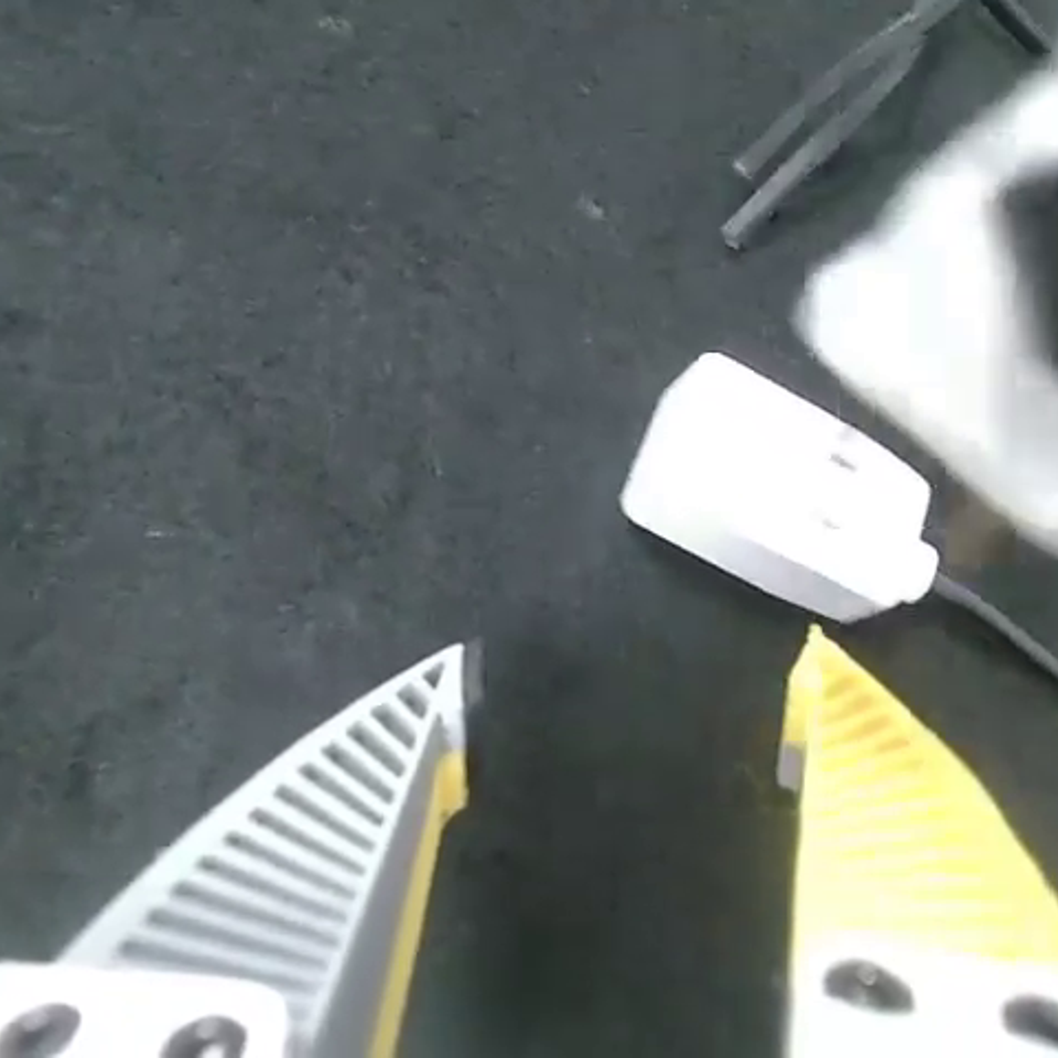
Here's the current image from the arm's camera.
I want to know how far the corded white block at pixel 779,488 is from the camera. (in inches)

~6.7 in

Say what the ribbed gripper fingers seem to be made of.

They seem to be made of plastic.

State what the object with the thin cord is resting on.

It is resting on a dark, flat surface.

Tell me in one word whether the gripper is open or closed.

Open

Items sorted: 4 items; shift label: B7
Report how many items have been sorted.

4 items

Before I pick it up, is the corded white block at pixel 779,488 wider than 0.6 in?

Yes

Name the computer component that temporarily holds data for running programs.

RAM

